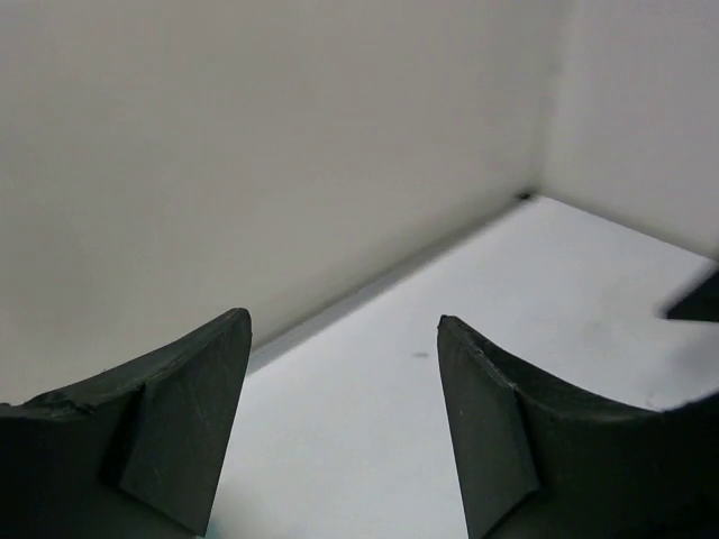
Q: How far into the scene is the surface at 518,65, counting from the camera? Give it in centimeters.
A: 78.3 centimeters
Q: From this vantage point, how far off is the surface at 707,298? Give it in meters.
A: 0.430 meters
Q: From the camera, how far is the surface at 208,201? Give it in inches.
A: 21.4 inches
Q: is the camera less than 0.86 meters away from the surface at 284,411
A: yep
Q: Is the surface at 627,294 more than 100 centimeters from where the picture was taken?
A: nope
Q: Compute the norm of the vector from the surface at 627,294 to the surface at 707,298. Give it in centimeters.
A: 31.4 centimeters
